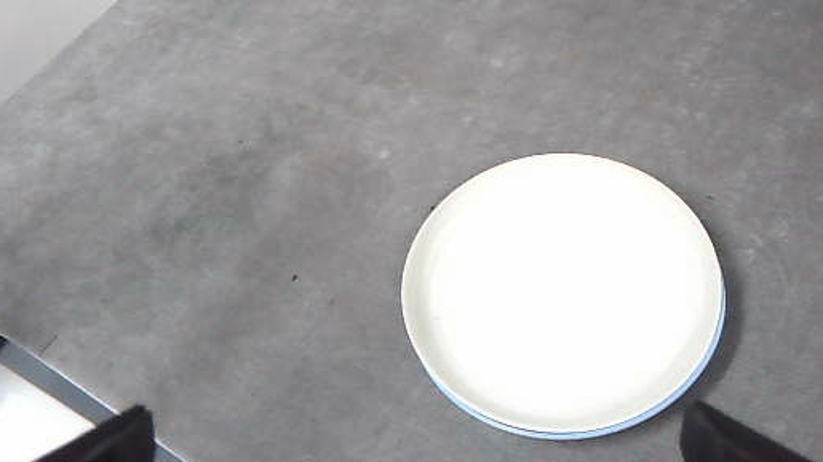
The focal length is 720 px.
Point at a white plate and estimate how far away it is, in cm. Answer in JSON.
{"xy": [561, 286], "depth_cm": 49.1}
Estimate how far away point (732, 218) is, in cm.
49.7
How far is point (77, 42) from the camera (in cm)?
83.1
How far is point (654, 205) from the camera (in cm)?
49.2
